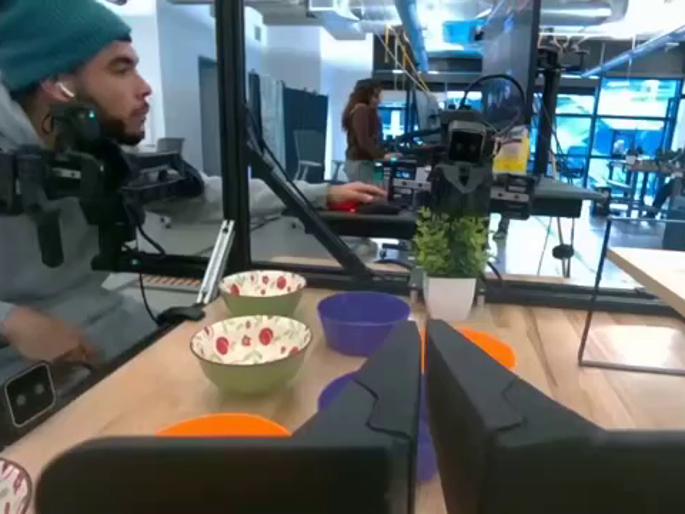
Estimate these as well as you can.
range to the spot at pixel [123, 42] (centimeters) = 70.8
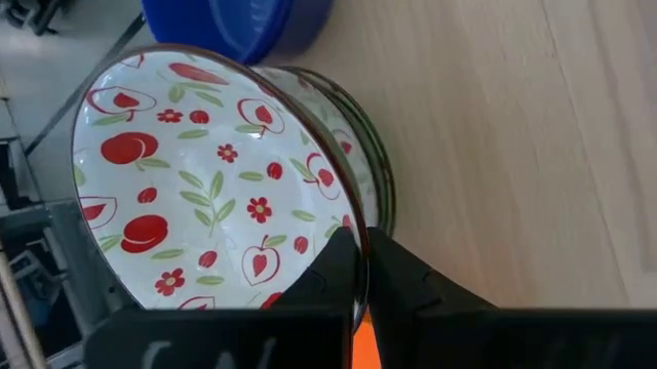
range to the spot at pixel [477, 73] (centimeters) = 15.7
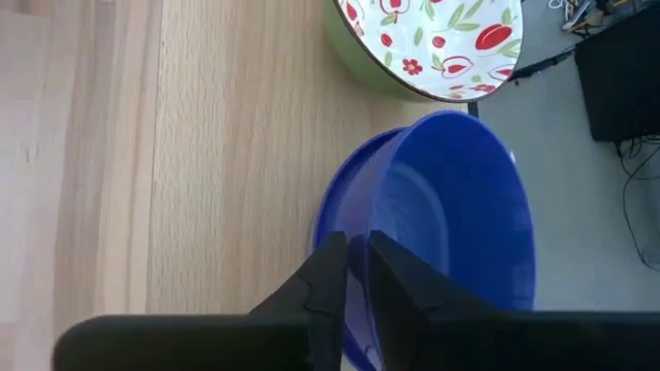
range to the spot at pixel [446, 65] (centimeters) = 19.6
